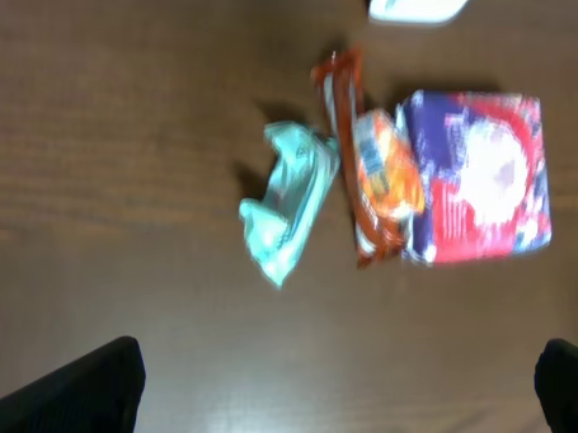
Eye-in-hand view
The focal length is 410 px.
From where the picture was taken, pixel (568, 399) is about 77 mm away.
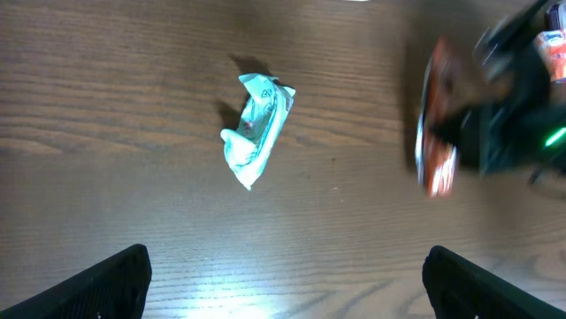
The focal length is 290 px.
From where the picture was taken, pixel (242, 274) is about 327 mm away.
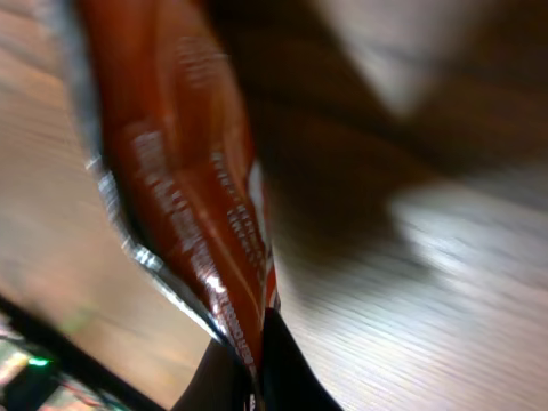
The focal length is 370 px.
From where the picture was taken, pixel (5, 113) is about 158 mm away.
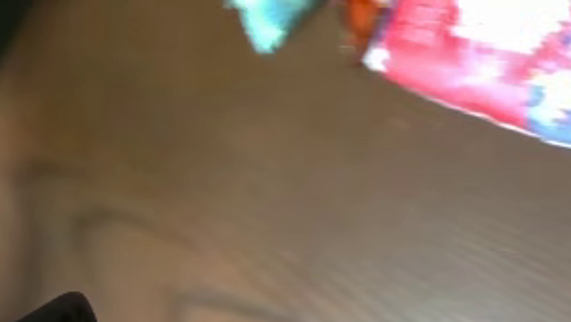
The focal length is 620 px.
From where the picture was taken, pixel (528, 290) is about 287 mm away.
